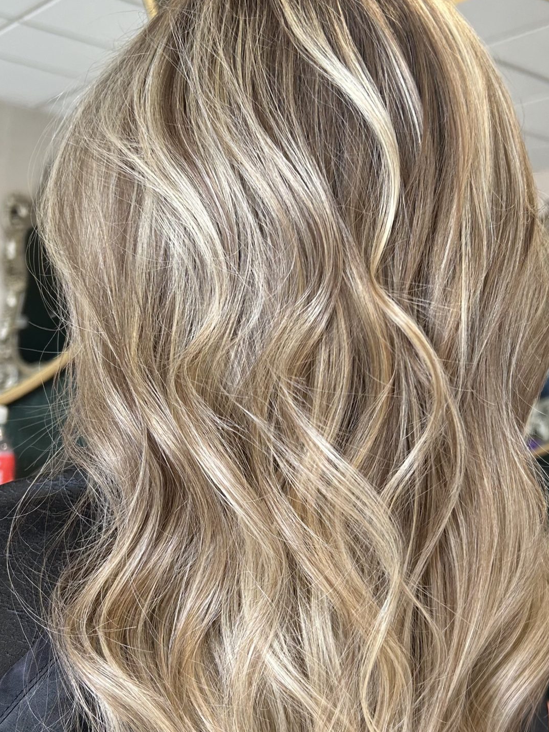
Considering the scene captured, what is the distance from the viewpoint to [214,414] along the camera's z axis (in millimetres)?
532

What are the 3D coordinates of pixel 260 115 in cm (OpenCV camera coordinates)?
(-1, -15, 53)

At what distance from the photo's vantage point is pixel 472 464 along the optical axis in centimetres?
58

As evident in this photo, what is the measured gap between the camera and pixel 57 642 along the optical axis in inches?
19.0

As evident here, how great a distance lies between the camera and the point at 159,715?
49 cm

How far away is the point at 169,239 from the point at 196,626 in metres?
0.24

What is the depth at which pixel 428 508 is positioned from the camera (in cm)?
57

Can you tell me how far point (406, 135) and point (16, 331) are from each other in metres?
0.98

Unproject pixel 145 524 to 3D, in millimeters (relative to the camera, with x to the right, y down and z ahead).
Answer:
(-81, 99, 531)

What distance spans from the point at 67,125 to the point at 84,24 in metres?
0.87

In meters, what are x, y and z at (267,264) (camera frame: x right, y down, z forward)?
(0.00, -0.06, 0.53)

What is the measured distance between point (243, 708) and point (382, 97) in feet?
1.25

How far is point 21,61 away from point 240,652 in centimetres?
111

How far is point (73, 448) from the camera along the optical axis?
1.92ft

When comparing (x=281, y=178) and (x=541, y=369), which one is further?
(x=541, y=369)

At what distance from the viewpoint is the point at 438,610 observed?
0.58 m

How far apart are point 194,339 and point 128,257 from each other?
0.22 ft

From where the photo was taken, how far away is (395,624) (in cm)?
55

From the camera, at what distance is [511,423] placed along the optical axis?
0.60 m
